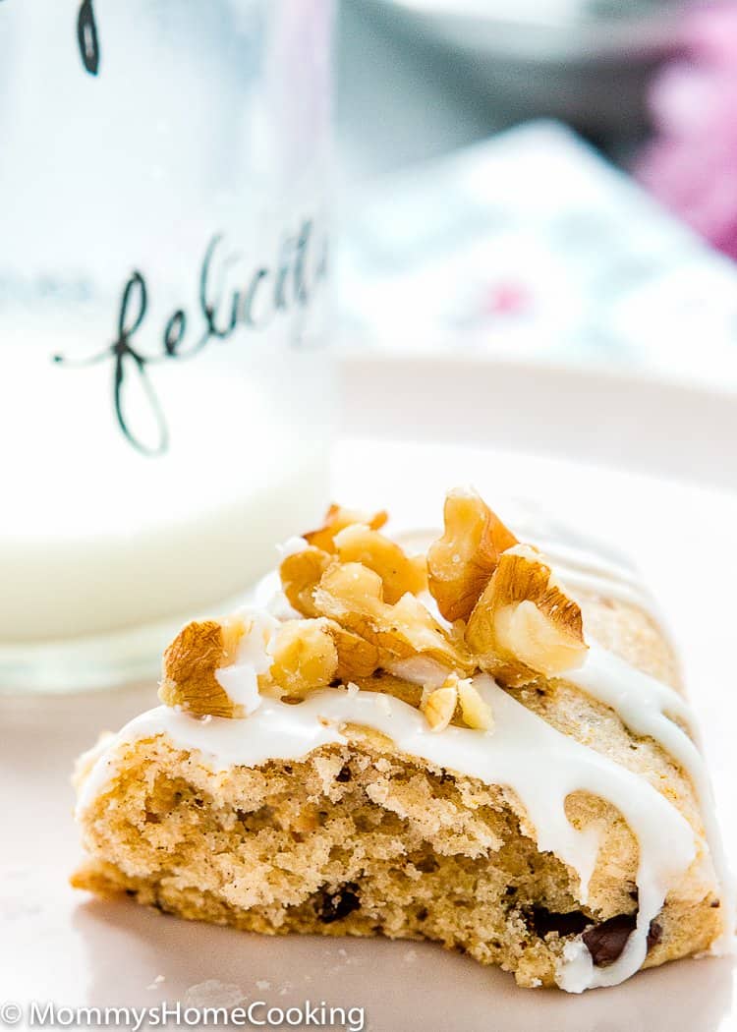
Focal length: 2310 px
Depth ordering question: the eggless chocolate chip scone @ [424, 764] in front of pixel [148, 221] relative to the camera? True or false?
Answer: true
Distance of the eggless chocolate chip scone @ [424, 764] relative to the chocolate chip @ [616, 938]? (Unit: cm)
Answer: Estimated: 3.1 centimeters.
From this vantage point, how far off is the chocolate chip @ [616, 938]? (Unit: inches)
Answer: Its depth is about 10.8 inches.
